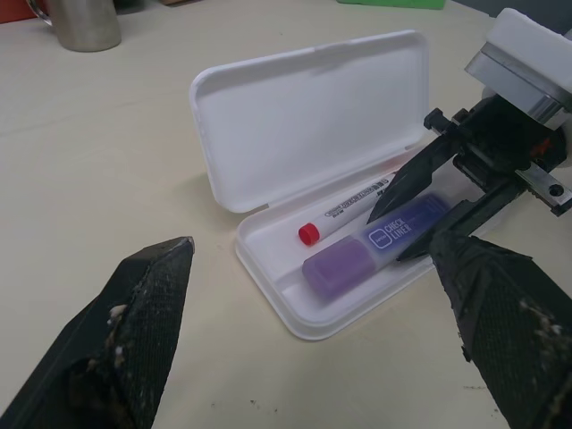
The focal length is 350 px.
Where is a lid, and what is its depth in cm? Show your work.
Position in the image: (289, 122)
Edges: (302, 49), (334, 179)
Apparent size = sqrt((334 - 302)**2 + (179 - 49)**2) = 134 px
Real size ~ 9.2 cm
Distance from the camera = focal length * real size / apparent size = 350 * 9.2 / 134 = 24.0 cm
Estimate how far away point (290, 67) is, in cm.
20.5
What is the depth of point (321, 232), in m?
0.23
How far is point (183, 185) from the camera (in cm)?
25.4
